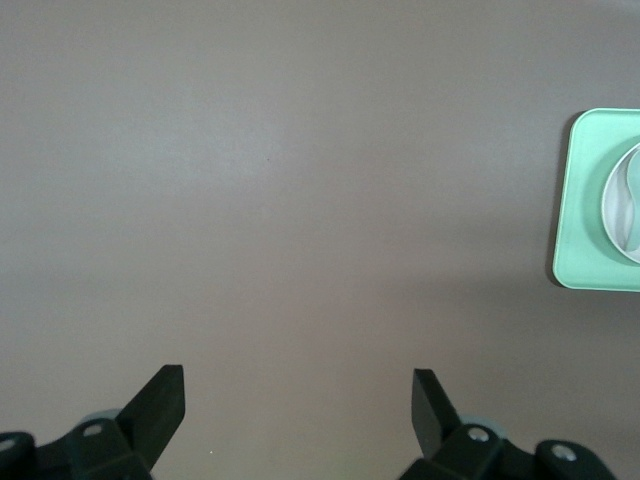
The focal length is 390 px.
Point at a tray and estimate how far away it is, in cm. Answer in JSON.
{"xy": [587, 262], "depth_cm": 58.7}
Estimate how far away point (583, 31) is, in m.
0.547
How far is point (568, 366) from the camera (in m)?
0.615
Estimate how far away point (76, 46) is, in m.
0.582
